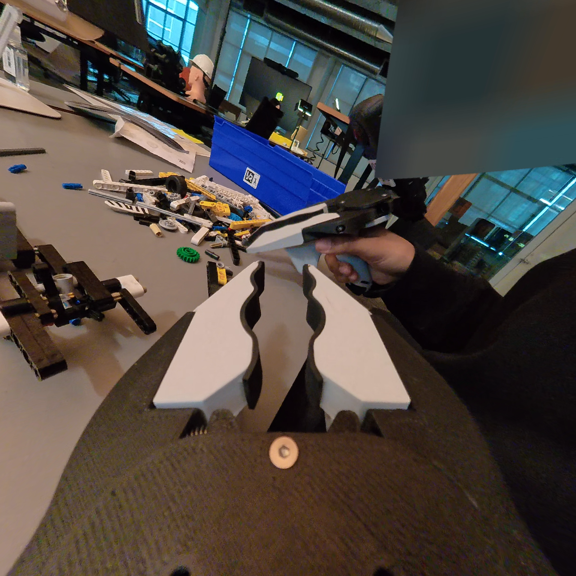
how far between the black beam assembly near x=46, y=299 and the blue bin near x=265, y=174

~47.3 cm.

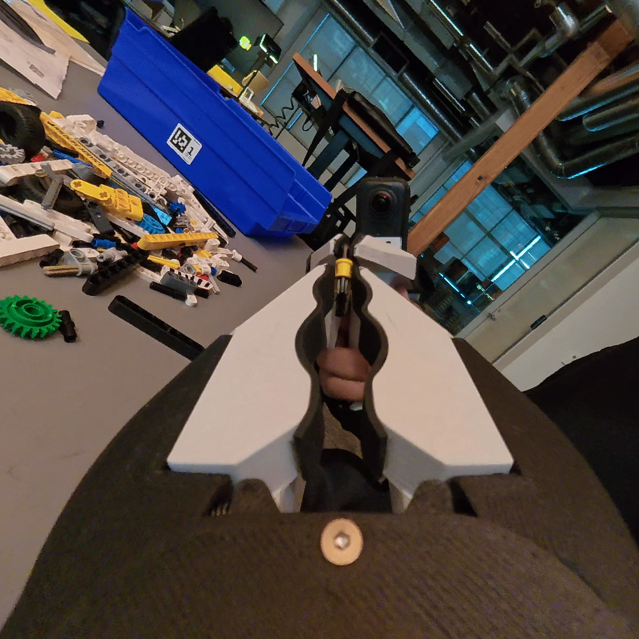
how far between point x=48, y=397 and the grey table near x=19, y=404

~0.9 cm.

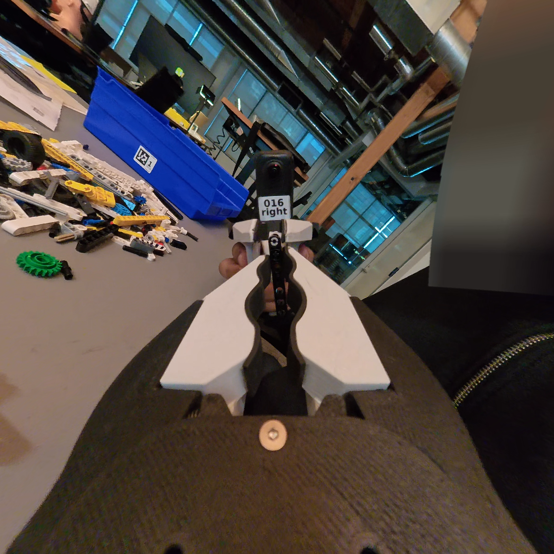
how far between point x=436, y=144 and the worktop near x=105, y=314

~384.1 cm.

